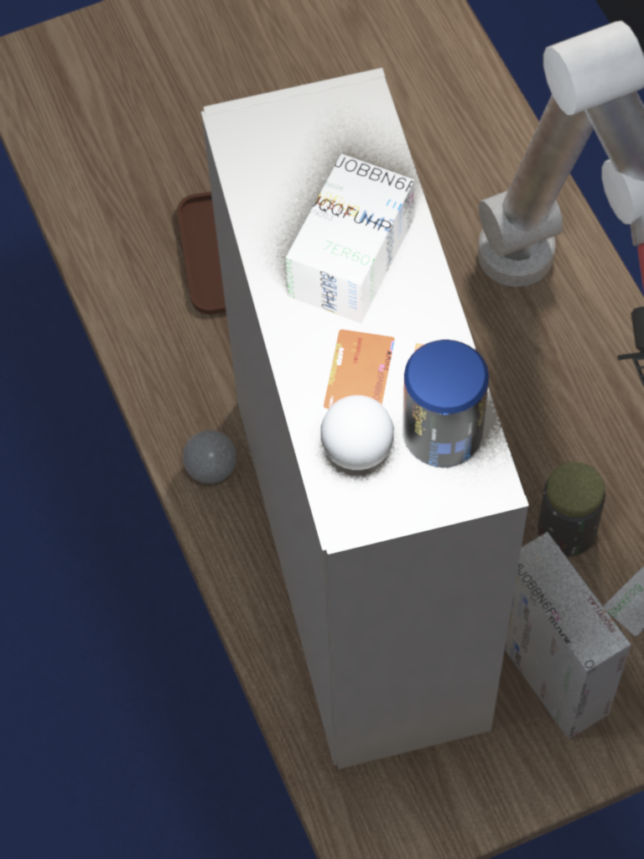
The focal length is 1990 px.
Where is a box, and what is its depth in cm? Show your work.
Pixel: (350, 238)
Edges: (316, 306), (384, 169)
Size in the image = sqrt((384 - 316)^2 + (306 - 169)^2) = 153 px
Actual size ≈ 14.3 cm
Distance = focal length * actual size / size in the image = 1990 * 14.3 / 153 = 186.0 cm
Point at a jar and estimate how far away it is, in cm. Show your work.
Pixel: (572, 507)
Edges: (541, 501), (600, 515)
Size in the image = sqrt((600 - 541)^2 + (515 - 501)^2) = 61 px
Actual size ≈ 7.0 cm
Distance = focal length * actual size / size in the image = 1990 * 7.0 / 61 = 228.4 cm
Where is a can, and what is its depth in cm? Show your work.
Pixel: (444, 402)
Edges: (402, 400), (486, 404)
Size in the image = sqrt((486 - 402)^2 + (404 - 400)^2) = 84 px
Actual size ≈ 7.3 cm
Distance = focal length * actual size / size in the image = 1990 * 7.3 / 84 = 172.9 cm
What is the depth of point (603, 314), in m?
2.590
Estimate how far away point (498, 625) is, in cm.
203.3
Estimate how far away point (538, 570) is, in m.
2.181
